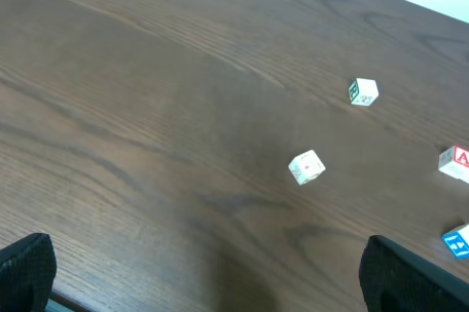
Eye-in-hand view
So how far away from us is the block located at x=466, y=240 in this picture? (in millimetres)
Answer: 395 millimetres
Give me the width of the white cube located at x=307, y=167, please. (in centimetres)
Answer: 3.7 centimetres
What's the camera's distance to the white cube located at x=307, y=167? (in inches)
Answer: 16.7 inches
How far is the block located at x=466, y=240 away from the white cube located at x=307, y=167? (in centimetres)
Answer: 20.4 centimetres
